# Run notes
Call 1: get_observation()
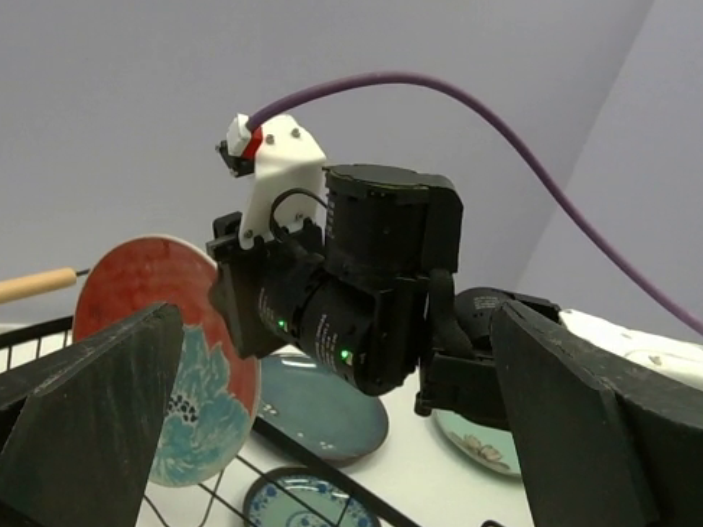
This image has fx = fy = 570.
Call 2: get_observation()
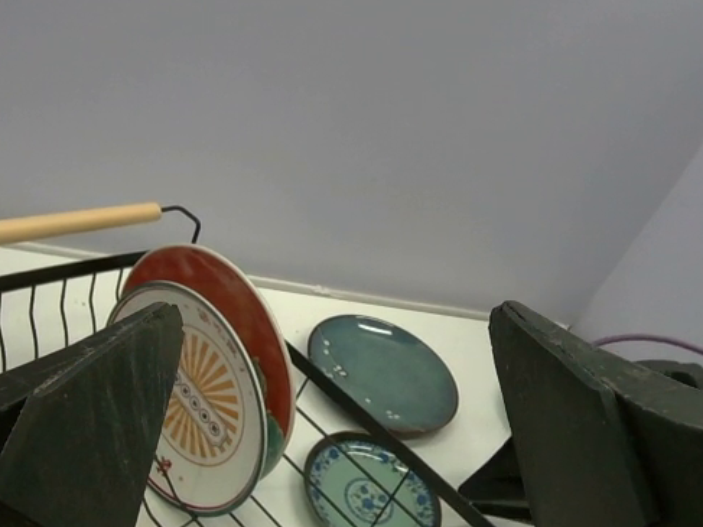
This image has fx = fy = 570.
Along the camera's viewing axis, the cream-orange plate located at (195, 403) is 0.474 m out.
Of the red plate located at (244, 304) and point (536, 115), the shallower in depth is the red plate located at (244, 304).
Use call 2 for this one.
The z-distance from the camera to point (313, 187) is 0.797 m.
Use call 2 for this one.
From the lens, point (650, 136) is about 0.899 m away.
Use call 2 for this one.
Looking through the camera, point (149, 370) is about 0.128 m away.
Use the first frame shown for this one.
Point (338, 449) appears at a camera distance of 0.701 m.
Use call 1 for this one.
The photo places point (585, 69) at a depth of 0.945 m.
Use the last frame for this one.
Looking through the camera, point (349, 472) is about 0.595 m away.
